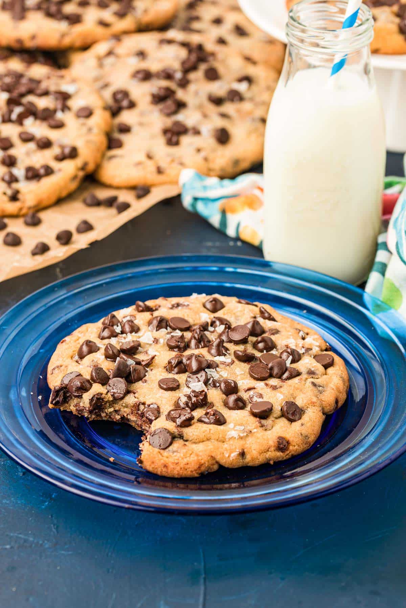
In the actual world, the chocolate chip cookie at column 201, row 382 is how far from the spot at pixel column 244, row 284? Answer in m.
0.109 metres
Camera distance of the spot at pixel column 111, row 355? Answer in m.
0.513 metres
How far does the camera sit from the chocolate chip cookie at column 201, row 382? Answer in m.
0.495 metres
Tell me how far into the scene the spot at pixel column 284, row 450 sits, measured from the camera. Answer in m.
0.471 metres
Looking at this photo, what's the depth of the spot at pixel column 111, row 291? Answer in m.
0.583 metres
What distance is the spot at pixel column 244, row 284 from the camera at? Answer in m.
0.590 metres
